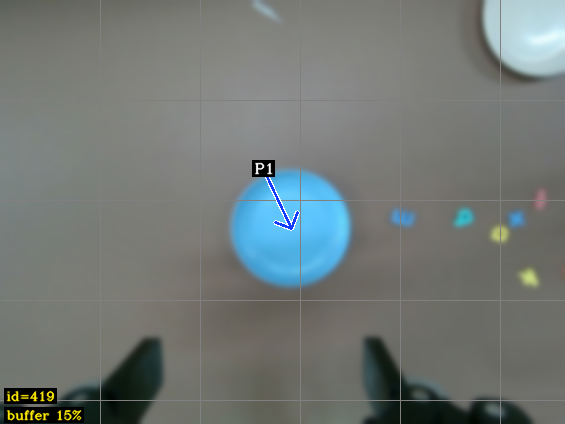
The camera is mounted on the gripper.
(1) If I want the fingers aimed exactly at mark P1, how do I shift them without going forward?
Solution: right 19 mm, up 4 mm
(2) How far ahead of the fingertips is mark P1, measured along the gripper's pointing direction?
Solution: 426 mm
